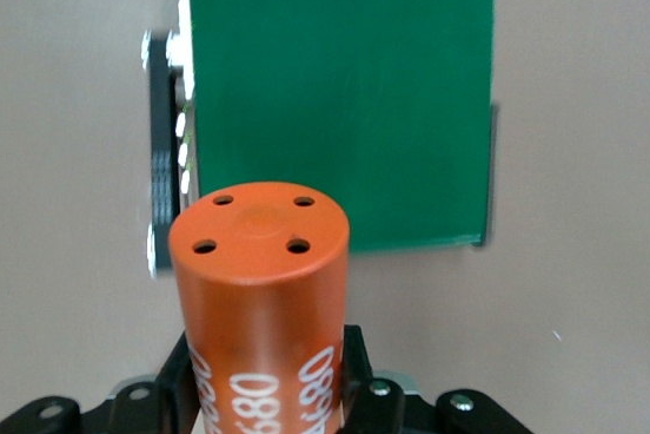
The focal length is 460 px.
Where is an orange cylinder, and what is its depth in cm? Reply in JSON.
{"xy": [257, 249], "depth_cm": 10.8}
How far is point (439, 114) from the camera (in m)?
0.231
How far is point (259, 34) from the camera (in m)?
0.215
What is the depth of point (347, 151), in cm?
23.0
